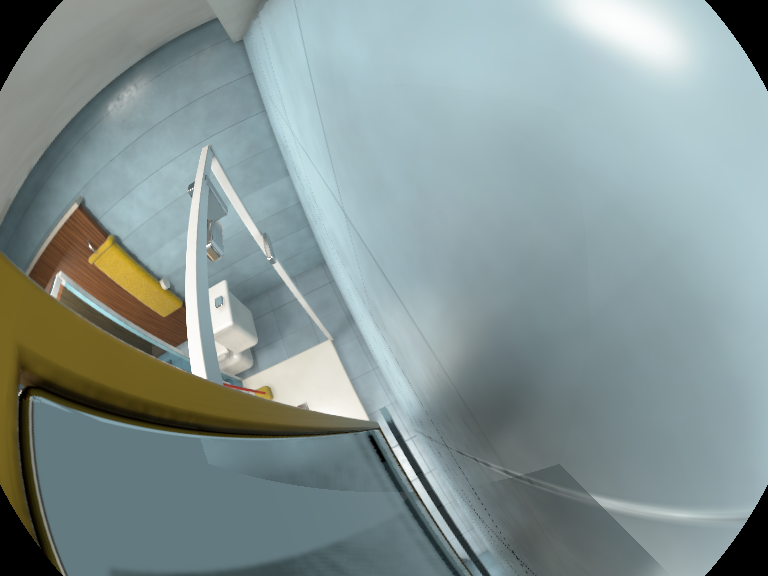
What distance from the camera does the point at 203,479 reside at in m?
0.09

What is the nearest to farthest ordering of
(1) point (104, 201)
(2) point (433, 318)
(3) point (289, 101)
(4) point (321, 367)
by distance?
(2) point (433, 318)
(3) point (289, 101)
(1) point (104, 201)
(4) point (321, 367)

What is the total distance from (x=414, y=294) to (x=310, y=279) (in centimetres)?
275.0

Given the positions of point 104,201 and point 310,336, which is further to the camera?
point 310,336

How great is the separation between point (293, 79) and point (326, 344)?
232.5 cm

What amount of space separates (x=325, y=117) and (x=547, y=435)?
0.24 m

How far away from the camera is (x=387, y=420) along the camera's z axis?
1.09m

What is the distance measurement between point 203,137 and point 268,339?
196.6cm

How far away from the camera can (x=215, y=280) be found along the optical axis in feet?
7.42

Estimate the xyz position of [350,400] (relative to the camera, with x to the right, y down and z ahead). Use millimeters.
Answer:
(-288, 968, 2084)

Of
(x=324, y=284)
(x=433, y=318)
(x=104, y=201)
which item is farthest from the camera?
(x=324, y=284)

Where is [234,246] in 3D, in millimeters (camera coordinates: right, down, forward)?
(-1377, -382, 2104)

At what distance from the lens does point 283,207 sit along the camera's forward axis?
2.08 meters

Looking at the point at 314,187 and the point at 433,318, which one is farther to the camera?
the point at 314,187

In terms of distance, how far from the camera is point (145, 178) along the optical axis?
117.5cm

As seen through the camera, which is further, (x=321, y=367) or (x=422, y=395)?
(x=321, y=367)

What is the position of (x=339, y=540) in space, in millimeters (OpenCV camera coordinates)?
(-42, 236, 159)

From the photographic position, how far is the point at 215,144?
1344 millimetres

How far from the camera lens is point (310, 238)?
252.8 centimetres

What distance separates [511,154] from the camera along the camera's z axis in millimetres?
48

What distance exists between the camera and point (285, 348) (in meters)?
2.40

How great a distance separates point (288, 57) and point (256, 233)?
106.2cm

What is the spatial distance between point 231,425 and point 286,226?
2.36 m
